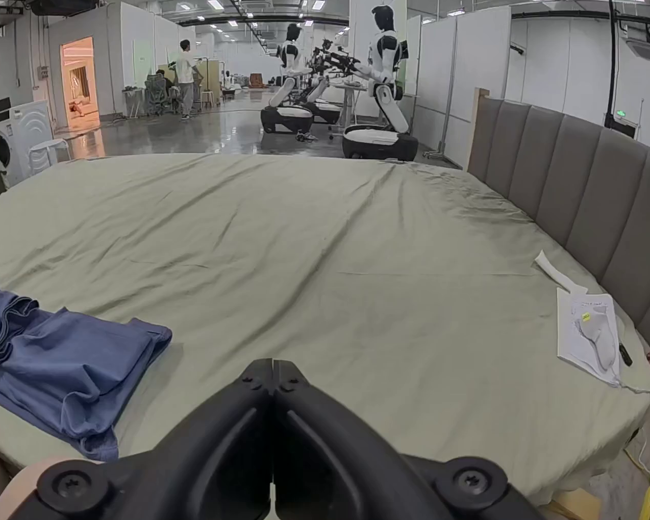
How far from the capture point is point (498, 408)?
295 millimetres

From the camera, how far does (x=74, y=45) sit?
408.8cm

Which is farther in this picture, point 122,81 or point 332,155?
point 122,81

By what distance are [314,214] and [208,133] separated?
161.46 inches

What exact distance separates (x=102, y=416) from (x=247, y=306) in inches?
9.33

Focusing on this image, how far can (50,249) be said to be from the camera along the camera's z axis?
412 mm

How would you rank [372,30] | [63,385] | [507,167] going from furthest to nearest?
1. [372,30]
2. [507,167]
3. [63,385]

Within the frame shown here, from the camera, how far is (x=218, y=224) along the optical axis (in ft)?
1.883

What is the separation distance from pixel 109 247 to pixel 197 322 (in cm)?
28.5

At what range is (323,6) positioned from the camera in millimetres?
6018

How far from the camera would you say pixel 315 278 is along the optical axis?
0.465 m

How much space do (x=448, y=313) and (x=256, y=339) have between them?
290mm

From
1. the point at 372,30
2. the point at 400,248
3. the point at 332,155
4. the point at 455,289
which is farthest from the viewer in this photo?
the point at 372,30

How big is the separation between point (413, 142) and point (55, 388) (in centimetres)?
290.3

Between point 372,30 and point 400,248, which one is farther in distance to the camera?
point 372,30

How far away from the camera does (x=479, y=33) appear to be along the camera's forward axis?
2137 mm

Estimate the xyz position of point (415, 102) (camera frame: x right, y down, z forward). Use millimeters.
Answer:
(1457, -2311, 3884)

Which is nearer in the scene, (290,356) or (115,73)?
(290,356)

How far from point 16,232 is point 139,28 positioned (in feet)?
27.171

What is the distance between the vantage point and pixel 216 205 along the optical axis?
2.141ft

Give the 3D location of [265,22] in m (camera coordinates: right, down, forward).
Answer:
(-1.305, -6.376, 5.974)

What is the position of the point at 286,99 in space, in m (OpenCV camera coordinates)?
(-0.514, -2.438, 3.965)

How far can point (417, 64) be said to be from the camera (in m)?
3.643
